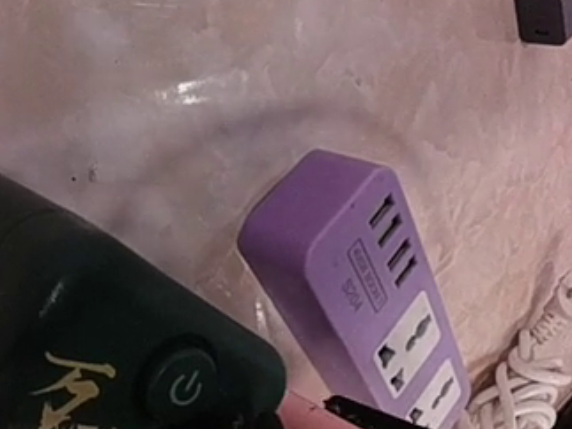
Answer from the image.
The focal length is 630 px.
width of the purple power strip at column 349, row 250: 5 centimeters.
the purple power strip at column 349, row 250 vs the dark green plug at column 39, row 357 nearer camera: The dark green plug.
